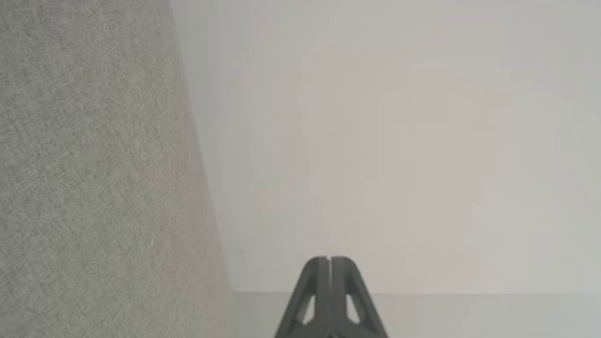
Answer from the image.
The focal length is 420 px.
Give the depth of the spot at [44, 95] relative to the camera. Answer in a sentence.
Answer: The z-distance from the camera to the spot at [44, 95] is 19.3 centimetres.
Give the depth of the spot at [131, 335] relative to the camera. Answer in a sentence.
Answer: The z-distance from the camera to the spot at [131, 335] is 25.5 centimetres.
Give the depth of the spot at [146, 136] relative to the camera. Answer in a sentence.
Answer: The z-distance from the camera to the spot at [146, 136] is 29.2 centimetres.
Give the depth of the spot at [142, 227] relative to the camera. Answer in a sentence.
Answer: The z-distance from the camera to the spot at [142, 227] is 27.7 centimetres.
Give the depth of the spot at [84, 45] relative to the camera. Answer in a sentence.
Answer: The z-distance from the camera to the spot at [84, 45] is 22.5 centimetres.
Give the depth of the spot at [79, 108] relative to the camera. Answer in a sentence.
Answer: The z-distance from the camera to the spot at [79, 108] is 21.8 centimetres.
